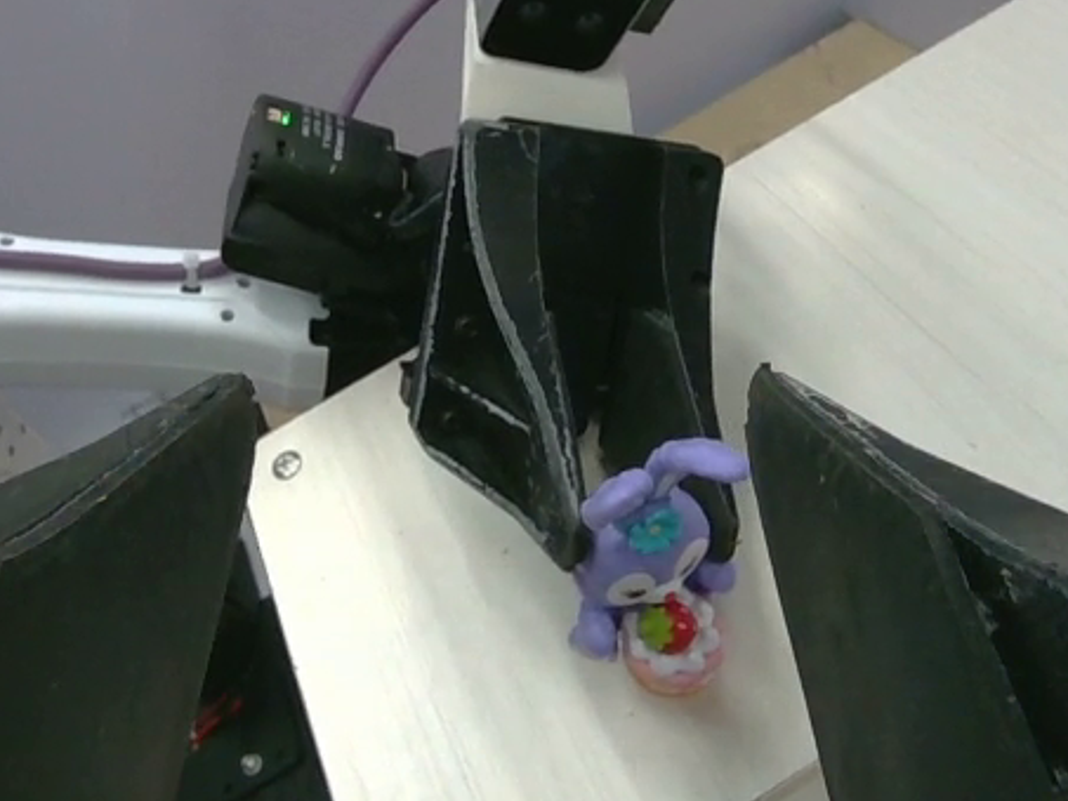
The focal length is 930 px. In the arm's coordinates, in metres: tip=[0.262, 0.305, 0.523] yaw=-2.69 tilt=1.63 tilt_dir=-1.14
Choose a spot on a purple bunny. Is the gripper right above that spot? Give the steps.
Purple bunny: at (651, 545)
Spot straight below the gripper: (639, 668)
Error right in the image ≈ 0.011 m
Error up in the image ≈ 0.014 m
Image right, in the arm's axes = (cos(yaw), sin(yaw)) = (cos(-2.69), sin(-2.69)) = (-0.900, -0.436)
Image up, in the arm's axes = (-sin(yaw), cos(yaw)) = (0.436, -0.900)
Move = error right * image right + error up * image up = 0.011 * (-0.900, -0.436) + 0.014 * (0.436, -0.900) = (-0.004, -0.017) m
New position = tip + move = (0.262, 0.305) + (-0.004, -0.017) = (0.258, 0.288) m
Distance to move = sqrt((-0.004)^2 + (-0.017)^2) = 0.017 m
Lined up (within 0.02 m)? 0.017 < 0.02, so yes
